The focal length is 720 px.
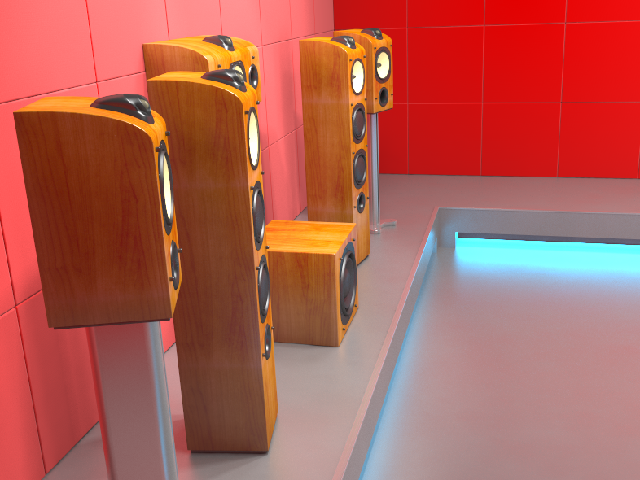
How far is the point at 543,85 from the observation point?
4642 millimetres

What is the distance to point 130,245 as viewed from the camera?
4.34 feet

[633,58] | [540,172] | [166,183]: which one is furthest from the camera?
[540,172]

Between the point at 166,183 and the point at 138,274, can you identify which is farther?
the point at 166,183

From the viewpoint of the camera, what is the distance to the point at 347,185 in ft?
10.6

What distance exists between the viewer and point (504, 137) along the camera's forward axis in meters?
4.81

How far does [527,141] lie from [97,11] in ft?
11.0

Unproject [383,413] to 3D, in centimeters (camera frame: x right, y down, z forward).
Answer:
(23, 63, 266)

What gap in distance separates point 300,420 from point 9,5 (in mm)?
1388

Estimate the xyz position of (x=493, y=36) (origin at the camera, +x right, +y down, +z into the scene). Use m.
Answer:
(1.12, -1.32, 4.62)

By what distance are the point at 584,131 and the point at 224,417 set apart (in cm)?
353

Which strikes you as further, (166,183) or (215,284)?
(215,284)

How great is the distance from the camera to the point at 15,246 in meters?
1.81

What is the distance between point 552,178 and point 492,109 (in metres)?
0.61

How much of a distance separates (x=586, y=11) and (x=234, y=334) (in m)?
3.56

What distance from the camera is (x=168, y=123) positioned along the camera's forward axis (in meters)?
1.75

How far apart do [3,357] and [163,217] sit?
75 centimetres

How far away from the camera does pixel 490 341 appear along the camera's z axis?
316cm

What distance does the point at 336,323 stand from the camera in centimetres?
260

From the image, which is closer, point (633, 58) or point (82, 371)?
point (82, 371)

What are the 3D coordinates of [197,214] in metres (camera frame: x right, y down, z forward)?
(-0.31, -0.06, 1.82)

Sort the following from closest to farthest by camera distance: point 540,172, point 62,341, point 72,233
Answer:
1. point 72,233
2. point 62,341
3. point 540,172

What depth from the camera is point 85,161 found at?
1267 millimetres
